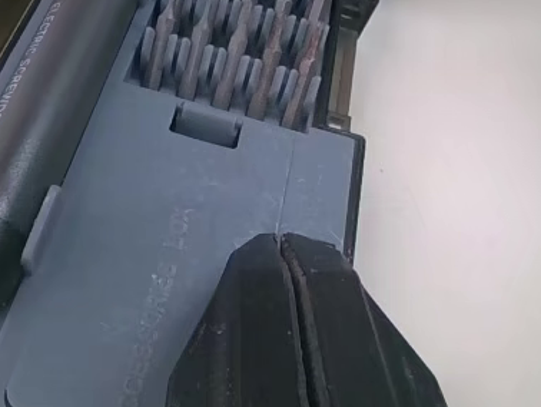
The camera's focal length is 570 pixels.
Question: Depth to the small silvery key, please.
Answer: not in frame

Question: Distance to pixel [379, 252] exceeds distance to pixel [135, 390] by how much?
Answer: ~4.3 cm

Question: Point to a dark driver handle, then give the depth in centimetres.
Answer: [42, 102], 9.9 cm

